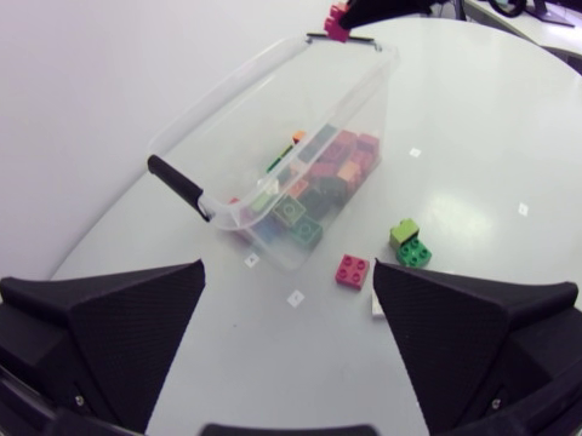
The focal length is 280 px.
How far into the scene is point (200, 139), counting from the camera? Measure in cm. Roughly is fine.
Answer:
32 cm
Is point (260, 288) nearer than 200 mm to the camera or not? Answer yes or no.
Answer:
No
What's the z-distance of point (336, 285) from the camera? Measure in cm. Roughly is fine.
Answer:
32 cm
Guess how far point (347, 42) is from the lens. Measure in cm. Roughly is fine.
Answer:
30 cm
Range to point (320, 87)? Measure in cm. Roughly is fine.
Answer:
39 cm
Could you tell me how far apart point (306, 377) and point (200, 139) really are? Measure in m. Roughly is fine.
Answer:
0.31 m
